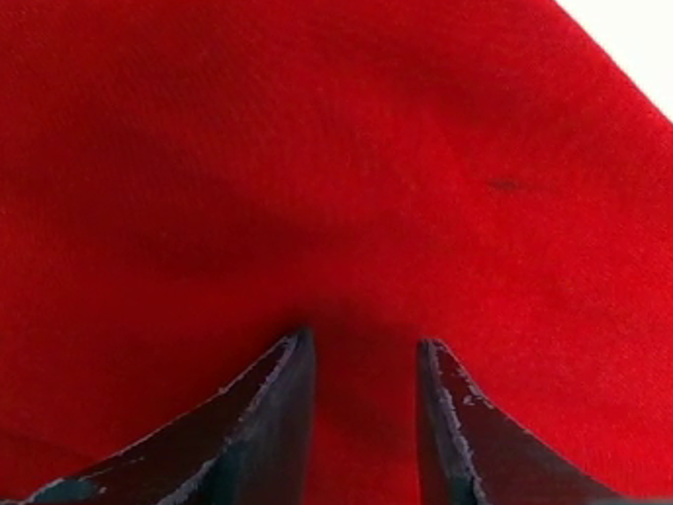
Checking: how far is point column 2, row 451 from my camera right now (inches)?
5.4 in
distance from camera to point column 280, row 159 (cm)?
13.8 cm
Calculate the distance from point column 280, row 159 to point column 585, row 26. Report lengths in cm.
7.6 cm
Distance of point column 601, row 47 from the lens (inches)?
6.5 in
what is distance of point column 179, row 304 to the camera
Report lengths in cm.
14.3 cm
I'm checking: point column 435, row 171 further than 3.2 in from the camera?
yes
